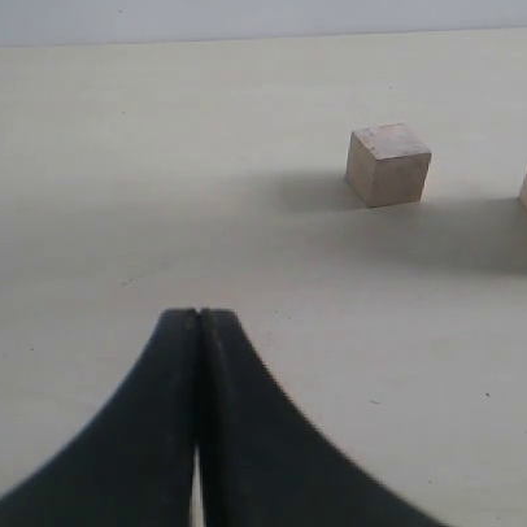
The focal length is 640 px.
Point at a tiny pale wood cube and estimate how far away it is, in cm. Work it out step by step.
Location: (388, 160)
Opposite edges: (347, 170), (430, 160)
Span in the image = √((430 − 347)² + (170 − 160)²) = 84 px
Actual span ≈ 5.5 cm
Depth = focal length × actual span / span in the image = 640 × 5.5 / 84 = 41.9 cm
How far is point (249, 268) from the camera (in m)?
0.388
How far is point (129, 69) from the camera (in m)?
0.616
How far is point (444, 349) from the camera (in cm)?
33.8
